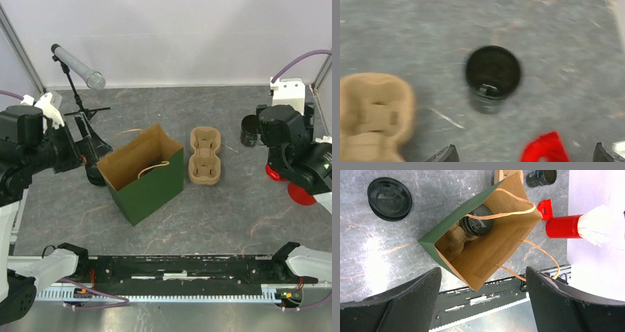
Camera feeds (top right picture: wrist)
How far away does the lidless black cup @ (492,73) sit from the point where this was shot? Give it in millimeters. Roughly is fine. Leave out the unit.
493
Which object has the greater depth, the spot at pixel (607,85) or the spot at pixel (511,149)?
spot at pixel (607,85)
Looking at this photo, is the spot at pixel (490,131) or the spot at pixel (583,53) farther from where the picture was taken?
spot at pixel (583,53)
